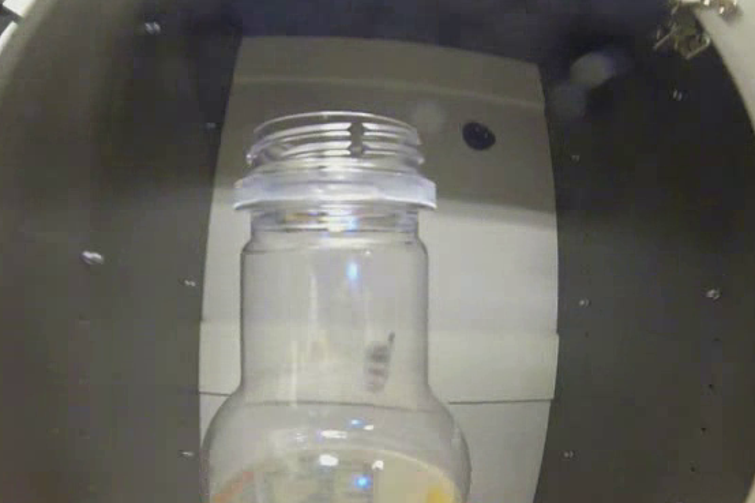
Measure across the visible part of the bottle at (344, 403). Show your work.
True size ≈ 4.8 cm
Endpoints: (215, 418), (431, 393)
Apparent size = √((431 − 215)² + (418 − 393)²) = 217 px
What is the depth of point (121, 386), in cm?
22.0
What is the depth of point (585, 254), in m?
0.329
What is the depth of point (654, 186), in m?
0.233
